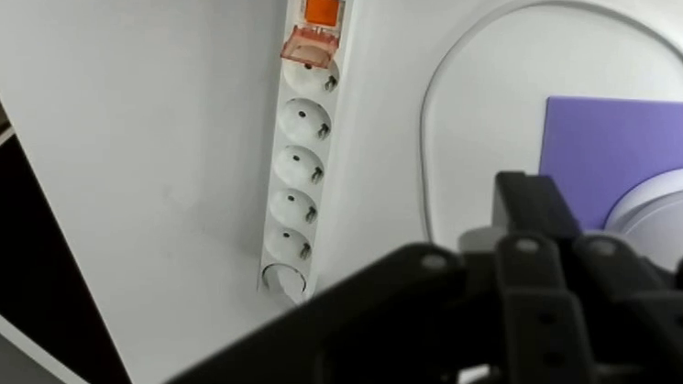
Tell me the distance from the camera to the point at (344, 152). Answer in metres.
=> The point at (344, 152) sits about 0.548m away.
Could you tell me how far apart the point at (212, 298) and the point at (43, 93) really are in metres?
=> I'd say 0.248m.
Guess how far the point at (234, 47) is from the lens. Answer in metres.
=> The camera is 0.512m from the point at (234, 47).
